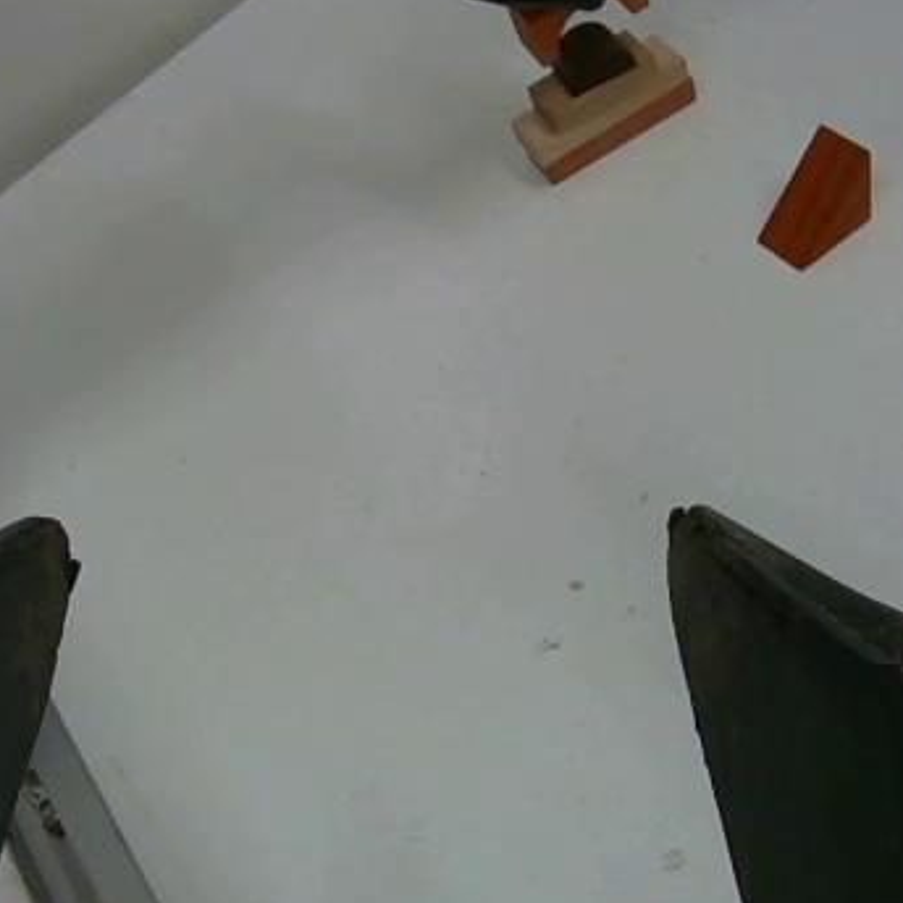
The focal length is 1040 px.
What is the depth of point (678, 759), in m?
0.367
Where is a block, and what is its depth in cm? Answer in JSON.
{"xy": [825, 206], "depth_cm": 45.2}
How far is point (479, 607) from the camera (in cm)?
42.8
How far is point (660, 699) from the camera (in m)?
0.382
